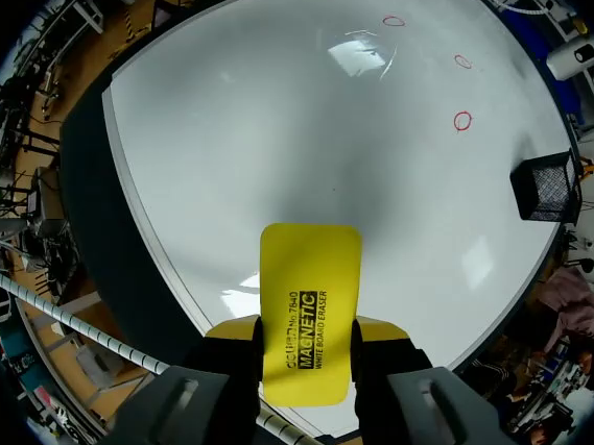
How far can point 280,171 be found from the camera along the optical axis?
0.588 ft

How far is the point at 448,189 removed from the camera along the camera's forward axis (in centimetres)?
18.2

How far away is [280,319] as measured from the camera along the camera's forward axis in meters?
0.089

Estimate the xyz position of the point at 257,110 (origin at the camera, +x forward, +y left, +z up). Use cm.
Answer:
(17.8, 3.6, 10.0)

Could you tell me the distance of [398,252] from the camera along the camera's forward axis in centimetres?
18.2

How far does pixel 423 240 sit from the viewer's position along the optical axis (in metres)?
0.182

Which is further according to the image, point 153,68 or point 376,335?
point 153,68

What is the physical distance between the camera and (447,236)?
0.183 m

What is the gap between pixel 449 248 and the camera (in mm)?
183

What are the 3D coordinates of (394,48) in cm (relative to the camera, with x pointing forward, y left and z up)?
(17.8, -11.0, 20.4)

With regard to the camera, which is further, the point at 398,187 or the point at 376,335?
the point at 398,187

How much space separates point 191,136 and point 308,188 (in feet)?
0.394

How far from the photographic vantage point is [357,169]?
180 millimetres

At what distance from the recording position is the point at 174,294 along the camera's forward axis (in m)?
0.180

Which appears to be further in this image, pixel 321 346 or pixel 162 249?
pixel 162 249

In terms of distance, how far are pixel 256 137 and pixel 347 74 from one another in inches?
4.37

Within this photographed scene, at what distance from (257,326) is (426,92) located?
263 mm

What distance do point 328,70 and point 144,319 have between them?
322 mm

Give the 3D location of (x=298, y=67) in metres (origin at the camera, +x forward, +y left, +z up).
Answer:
(0.177, 0.001, 0.153)

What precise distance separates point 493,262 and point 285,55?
0.333 meters

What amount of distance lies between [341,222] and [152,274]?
187mm
